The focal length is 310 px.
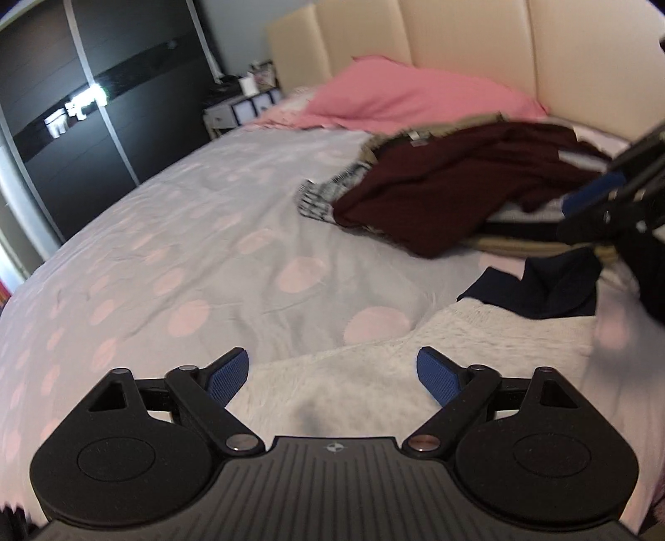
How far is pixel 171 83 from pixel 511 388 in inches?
95.76

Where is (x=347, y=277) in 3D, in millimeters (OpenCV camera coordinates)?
(14, -1, 362)

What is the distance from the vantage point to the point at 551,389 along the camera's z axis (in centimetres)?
7.6

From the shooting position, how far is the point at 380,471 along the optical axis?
0.170ft

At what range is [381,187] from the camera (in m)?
0.40

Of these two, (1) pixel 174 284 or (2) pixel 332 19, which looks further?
(2) pixel 332 19

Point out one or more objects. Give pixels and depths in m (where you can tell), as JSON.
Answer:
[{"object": "cream garment", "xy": [374, 375]}, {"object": "navy cuff", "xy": [540, 291]}, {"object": "dotted bedspread", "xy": [187, 250], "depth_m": 0.529}]

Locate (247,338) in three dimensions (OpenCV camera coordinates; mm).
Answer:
(-96, 65, 328)

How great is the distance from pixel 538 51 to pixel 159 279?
104.9 cm

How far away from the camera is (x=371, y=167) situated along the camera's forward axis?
18.27 inches

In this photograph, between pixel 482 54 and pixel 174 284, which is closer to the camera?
pixel 174 284

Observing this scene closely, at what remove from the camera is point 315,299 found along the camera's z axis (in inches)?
13.71

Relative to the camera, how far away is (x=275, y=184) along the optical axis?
0.64 m

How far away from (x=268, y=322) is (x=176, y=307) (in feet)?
0.54

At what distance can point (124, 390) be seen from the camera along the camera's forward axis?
0.234 feet

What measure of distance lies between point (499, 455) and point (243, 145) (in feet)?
3.88

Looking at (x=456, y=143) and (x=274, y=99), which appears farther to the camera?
(x=274, y=99)

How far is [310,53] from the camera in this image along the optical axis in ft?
3.78
